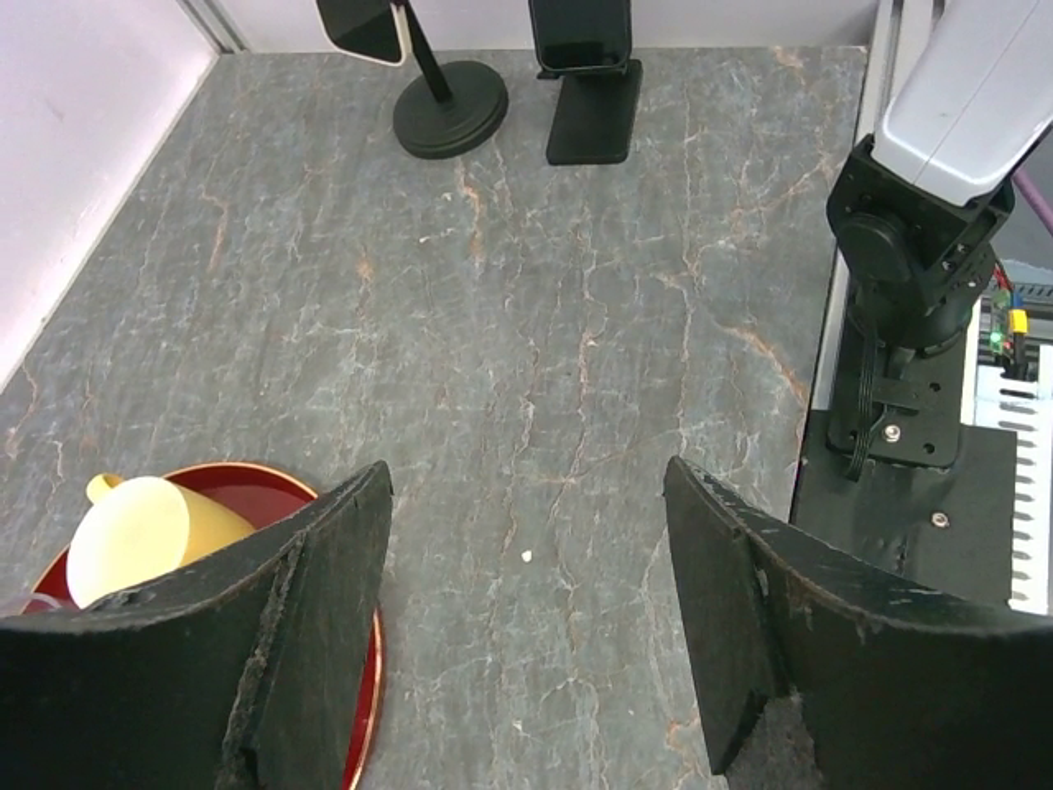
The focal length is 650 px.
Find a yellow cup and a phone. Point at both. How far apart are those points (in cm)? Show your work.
Yellow cup: at (148, 527), depth ≈ 37.0 cm
Phone: at (583, 37), depth ≈ 48.7 cm
Difference in the image plane ≈ 43.5 cm
Depth difference = 48.7 - 37.0 = 11.7 cm
Distance = sqrt(difference in the image plane^2 + depth difference^2) = sqrt(43.5^2 + 11.7^2) = 45.0 cm
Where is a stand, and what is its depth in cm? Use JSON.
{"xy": [451, 107], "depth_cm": 59.0}
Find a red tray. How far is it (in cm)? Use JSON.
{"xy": [265, 494], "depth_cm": 47.7}
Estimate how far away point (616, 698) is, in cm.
36.7
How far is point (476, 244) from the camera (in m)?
0.535
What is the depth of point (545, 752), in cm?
36.4
